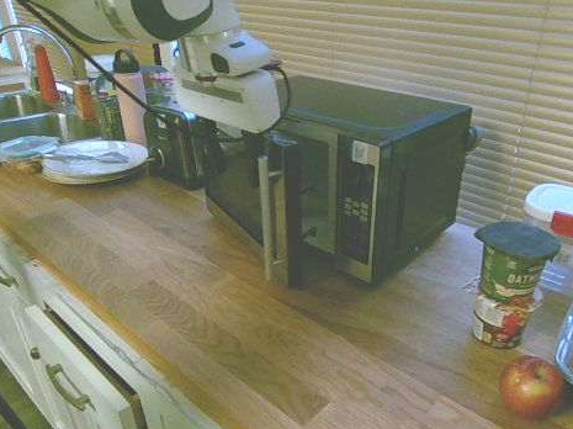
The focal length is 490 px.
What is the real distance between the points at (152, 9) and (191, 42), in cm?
10.2
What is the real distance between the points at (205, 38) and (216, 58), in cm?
2.9
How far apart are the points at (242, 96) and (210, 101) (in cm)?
7.5
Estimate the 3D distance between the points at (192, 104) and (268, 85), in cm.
15.6
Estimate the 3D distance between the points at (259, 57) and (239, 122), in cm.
9.2
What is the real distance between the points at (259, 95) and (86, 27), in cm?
20.8
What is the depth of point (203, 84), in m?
0.679
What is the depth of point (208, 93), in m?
0.677
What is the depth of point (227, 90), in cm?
64.8
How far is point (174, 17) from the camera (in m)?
0.523
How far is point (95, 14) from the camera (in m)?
0.535
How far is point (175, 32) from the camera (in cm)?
53.9
